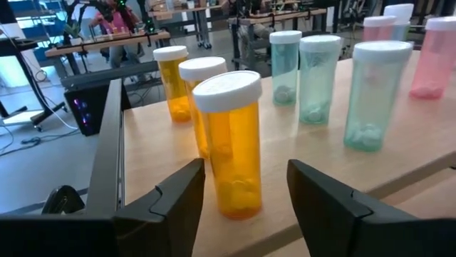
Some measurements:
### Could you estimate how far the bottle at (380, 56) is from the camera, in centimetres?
Around 11.9 centimetres.

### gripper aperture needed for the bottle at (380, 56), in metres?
Around 0.024 metres across.

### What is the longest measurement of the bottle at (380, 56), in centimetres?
Looks like 6.2 centimetres.

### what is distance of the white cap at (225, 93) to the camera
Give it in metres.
Roughly 0.082 metres from the viewpoint.

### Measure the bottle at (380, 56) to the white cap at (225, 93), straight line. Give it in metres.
It's about 0.092 metres.

